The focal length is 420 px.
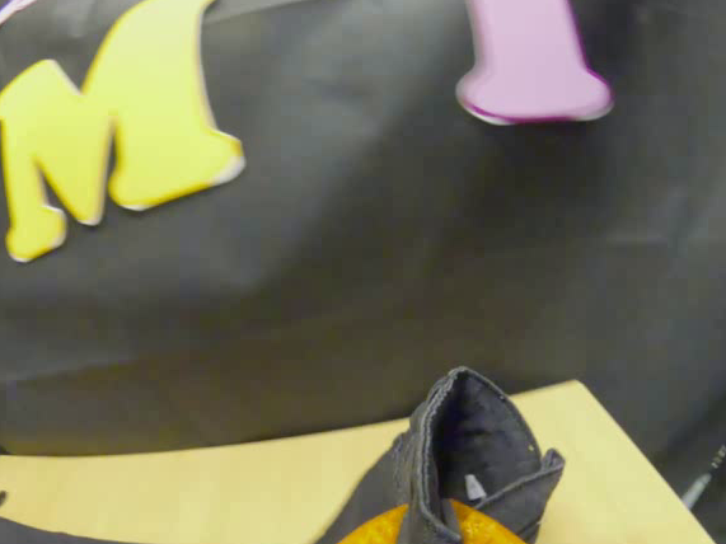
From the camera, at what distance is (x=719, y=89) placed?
29.2 centimetres

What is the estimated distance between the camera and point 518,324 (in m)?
0.414

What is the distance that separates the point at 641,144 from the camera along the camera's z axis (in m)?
0.337

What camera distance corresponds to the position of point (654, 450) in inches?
17.18

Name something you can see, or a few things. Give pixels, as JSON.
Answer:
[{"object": "table", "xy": [220, 495]}, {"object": "jeans", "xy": [477, 431]}]

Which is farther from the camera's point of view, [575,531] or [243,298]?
[243,298]

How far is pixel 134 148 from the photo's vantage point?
38.3cm

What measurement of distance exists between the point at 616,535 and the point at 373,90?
469 mm

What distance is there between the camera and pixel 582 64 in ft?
1.051

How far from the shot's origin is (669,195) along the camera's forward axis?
0.348 m

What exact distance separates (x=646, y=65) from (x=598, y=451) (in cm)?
45.1

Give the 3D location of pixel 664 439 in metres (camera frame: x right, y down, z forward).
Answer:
(0.437, 0.262, 0.427)

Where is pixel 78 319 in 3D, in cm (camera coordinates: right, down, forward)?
(-37.0, 4.7, 43.0)

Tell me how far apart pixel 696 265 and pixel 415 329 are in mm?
339

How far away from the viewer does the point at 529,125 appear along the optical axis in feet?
1.142

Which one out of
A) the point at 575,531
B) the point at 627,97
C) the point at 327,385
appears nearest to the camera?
the point at 575,531

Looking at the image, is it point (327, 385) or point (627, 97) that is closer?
point (627, 97)

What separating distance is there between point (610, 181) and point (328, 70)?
0.998 feet
